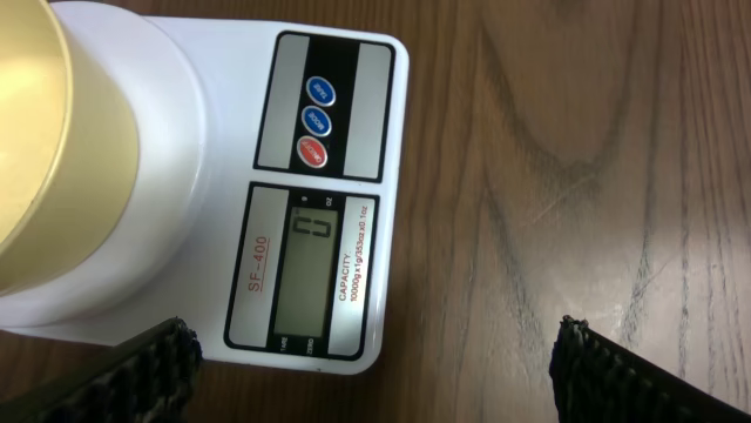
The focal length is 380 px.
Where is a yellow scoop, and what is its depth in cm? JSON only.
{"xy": [68, 135], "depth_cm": 10.5}
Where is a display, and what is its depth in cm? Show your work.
Location: (313, 222)
Edge pixels: (298, 335), (315, 209)
Size in the image = sqrt((315 - 298)^2 + (335 - 209)^2) = 127 px
Real size ≈ 5.2 cm
Distance = focal length * real size / size in the image = 380 * 5.2 / 127 = 15.6 cm
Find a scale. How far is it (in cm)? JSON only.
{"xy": [266, 100], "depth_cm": 17.1}
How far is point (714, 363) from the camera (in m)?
0.156
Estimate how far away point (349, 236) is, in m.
0.162
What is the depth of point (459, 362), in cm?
16.4
